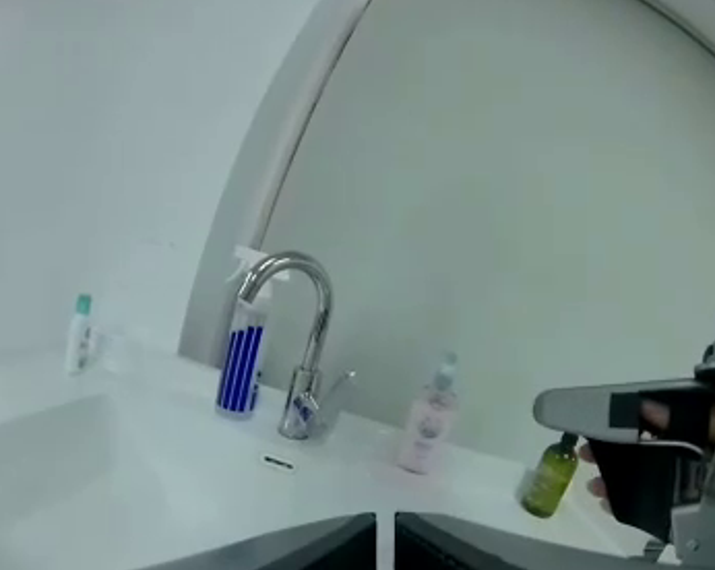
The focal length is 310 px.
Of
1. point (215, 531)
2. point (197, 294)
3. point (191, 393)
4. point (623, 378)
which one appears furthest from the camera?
point (623, 378)

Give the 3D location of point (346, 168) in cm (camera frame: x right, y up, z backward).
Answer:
(-2.8, 27.3, -73.7)

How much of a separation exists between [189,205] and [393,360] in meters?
0.522

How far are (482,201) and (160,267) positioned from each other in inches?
27.31

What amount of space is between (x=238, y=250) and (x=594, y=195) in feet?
2.751

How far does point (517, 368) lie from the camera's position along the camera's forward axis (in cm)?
66.3

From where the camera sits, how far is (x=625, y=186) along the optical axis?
2.291 feet

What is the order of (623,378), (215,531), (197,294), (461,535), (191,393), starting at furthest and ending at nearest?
(623,378)
(197,294)
(191,393)
(215,531)
(461,535)

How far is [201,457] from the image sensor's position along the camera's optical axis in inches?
14.76

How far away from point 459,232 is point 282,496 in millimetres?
637

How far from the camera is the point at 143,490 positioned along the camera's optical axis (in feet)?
1.135

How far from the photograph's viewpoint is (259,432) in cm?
40.9

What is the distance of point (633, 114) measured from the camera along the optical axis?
2.370 feet

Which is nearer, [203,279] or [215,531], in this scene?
[215,531]

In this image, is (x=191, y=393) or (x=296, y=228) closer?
(x=191, y=393)

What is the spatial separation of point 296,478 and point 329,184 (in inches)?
24.12

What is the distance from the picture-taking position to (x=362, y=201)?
725mm

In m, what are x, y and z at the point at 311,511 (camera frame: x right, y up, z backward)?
(-0.071, -0.306, -0.353)

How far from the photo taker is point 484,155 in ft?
2.376

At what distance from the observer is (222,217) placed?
1.938ft

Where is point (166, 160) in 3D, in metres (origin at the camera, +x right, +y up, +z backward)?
(-0.378, 0.264, -0.587)

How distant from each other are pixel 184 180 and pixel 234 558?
0.657m

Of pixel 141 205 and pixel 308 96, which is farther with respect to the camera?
pixel 308 96
